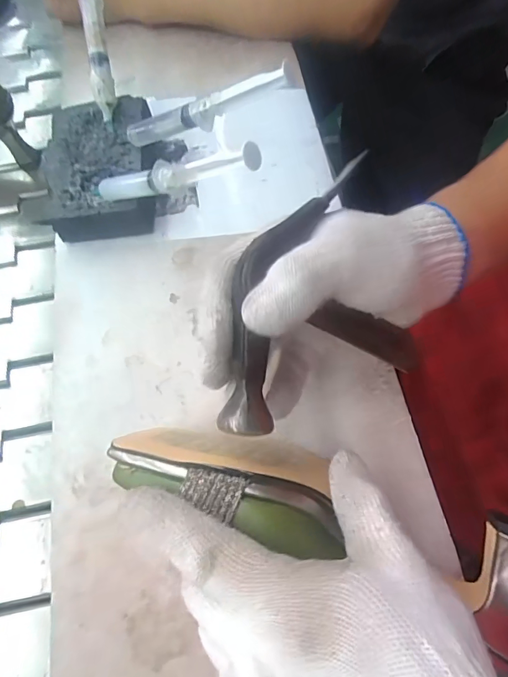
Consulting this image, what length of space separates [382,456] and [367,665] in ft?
0.472

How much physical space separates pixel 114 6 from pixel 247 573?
0.575 meters

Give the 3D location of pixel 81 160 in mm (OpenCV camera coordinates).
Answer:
(-141, -149, 355)

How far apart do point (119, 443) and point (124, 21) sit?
0.482m

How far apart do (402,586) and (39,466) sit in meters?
0.300

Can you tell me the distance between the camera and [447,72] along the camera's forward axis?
0.603 metres

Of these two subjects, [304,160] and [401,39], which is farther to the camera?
[401,39]

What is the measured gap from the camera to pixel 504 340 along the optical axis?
0.381 m

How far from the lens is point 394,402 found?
28.7cm

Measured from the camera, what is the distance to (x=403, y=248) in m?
0.203

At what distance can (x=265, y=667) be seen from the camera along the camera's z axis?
0.521 ft

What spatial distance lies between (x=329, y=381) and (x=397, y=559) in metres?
0.134

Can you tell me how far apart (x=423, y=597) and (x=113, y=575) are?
0.193 meters

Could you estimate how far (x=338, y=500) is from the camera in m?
0.206

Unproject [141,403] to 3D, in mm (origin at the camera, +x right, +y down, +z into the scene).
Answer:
(-79, 47, 305)

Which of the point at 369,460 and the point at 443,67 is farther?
the point at 443,67

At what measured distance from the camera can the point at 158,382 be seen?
1.023ft

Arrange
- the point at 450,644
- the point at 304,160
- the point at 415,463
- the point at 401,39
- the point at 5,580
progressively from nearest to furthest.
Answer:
the point at 450,644 → the point at 415,463 → the point at 5,580 → the point at 304,160 → the point at 401,39

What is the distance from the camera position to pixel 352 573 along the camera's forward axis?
169 mm

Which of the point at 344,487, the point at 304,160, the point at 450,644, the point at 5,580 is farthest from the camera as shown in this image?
the point at 304,160

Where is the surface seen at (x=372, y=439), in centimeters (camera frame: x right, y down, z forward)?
(8.4, 7.1, 28.0)

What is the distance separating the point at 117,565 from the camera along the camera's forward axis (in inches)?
10.61

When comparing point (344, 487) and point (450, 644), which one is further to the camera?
point (344, 487)
